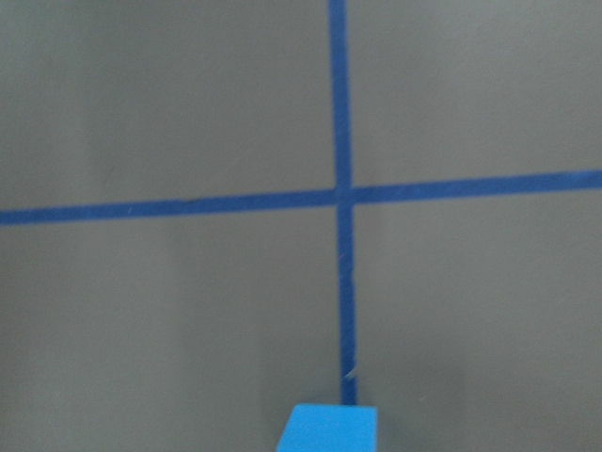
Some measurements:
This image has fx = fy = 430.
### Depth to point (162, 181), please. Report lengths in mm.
Approximately 271 mm.

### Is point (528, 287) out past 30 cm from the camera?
no

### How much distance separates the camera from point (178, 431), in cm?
Around 28.4 cm.

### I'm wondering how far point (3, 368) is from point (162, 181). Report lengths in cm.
Just about 17.9 cm.

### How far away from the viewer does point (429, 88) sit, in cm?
Approximately 24.2 cm.

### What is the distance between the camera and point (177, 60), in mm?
263 mm.

